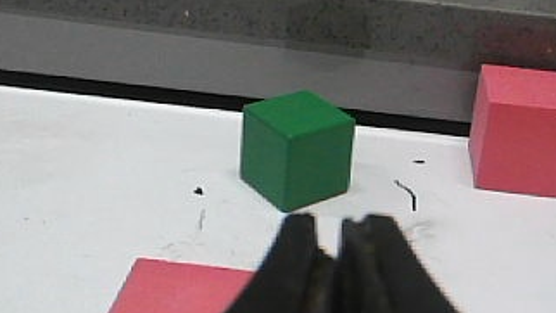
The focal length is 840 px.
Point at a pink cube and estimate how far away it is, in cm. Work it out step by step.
Location: (529, 125)
Edges: (521, 193), (535, 69)
Size in the image = √((535 - 521)² + (193 - 69)²) = 125 px
Physical size ≈ 8.1 cm
Depth = focal length × physical size / size in the image = 840 × 8.1 / 125 = 54.4 cm
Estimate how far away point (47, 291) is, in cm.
40.1
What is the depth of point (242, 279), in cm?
31.6
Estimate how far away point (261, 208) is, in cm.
48.1
